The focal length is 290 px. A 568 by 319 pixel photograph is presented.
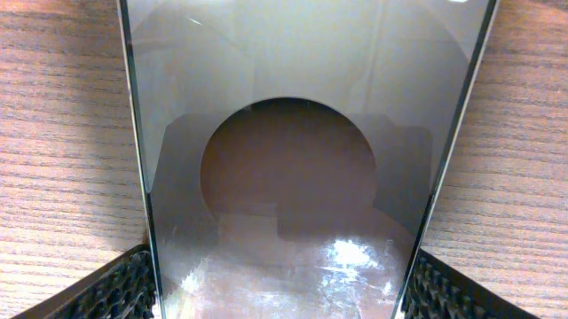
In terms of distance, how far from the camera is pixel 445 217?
0.292ft

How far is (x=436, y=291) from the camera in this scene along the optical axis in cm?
7.4

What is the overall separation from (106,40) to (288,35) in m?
0.04

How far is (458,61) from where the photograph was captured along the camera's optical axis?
0.07 metres

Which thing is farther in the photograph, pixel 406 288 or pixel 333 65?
pixel 406 288

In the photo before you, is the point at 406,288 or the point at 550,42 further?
the point at 406,288

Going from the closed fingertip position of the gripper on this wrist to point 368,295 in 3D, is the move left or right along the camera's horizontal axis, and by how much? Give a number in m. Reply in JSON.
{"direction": "right", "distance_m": 0.028}

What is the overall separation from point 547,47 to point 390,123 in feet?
0.14

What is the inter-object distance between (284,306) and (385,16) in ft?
0.30

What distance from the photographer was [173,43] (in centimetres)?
6.8

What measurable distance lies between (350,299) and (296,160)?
2.05 inches

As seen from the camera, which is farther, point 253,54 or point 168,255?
point 168,255

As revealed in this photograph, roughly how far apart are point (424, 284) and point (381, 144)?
41 mm

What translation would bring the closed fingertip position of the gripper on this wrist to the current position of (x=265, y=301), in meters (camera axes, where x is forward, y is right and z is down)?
(0.000, -0.006, 0.013)

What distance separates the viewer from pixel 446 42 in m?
0.07

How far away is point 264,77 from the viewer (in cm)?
7.0

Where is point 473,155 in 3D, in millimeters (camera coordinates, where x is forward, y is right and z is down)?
(81, 53, -1)

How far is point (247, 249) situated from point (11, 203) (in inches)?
2.97

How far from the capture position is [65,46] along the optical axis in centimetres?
7.2

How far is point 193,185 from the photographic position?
0.08 m

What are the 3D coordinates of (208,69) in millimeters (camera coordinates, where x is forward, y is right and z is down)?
(70, -19, -22)

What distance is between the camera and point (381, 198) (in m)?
0.08

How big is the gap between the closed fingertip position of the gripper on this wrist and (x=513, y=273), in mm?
79

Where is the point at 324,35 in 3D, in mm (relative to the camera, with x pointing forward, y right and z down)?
(67, 9, -29)
